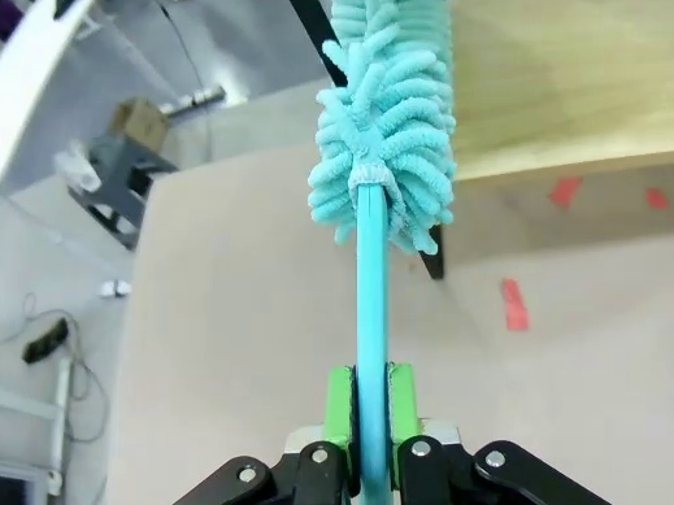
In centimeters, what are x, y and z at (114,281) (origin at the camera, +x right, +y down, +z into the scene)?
(-97.0, 12.2, 190.5)

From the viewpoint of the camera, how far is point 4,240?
8.229ft

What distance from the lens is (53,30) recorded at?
4.197 ft

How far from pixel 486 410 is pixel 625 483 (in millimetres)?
142

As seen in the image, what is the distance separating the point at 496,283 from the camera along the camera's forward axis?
0.42m

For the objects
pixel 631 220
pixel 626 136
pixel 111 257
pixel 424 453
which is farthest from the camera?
pixel 111 257

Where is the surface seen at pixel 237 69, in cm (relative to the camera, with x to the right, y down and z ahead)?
(-51.1, -93.7, 225.7)

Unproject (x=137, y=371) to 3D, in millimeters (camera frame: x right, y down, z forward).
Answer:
(-244, 145, 528)

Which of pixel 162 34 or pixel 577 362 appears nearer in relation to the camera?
pixel 577 362

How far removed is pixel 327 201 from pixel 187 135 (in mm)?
2185

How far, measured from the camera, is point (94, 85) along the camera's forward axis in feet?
9.25

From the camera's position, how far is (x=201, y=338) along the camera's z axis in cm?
51.3

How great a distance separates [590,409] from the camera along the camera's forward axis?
1.124 ft

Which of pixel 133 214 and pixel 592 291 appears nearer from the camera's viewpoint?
pixel 592 291

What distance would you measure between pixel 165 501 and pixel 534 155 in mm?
486

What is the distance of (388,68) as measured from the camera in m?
0.17

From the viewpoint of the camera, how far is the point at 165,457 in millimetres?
465

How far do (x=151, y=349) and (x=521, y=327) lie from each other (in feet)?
1.36

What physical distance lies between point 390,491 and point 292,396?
33.3 cm

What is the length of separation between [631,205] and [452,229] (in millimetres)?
186

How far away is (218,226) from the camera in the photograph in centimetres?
57.4

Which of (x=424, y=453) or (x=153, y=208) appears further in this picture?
(x=153, y=208)

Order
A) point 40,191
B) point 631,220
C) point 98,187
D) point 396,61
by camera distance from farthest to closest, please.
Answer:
point 40,191, point 98,187, point 631,220, point 396,61
